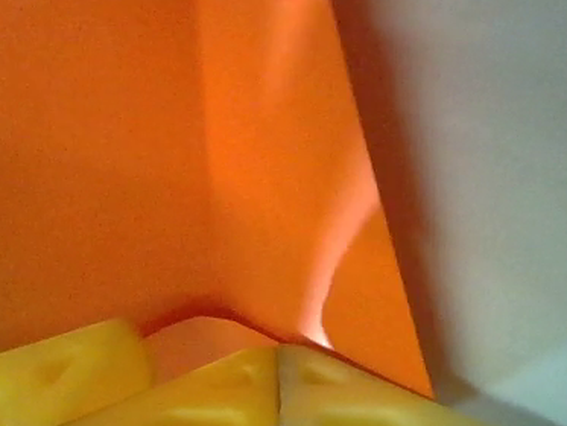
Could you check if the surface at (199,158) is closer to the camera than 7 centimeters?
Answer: No.
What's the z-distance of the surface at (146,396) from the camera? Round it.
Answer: 8 centimeters.
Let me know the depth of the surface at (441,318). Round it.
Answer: 8 centimeters.
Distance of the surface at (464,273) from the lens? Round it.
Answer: 7 centimeters.
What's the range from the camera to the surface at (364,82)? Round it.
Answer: 7 centimeters.
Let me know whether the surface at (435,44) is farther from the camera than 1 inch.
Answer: Yes.
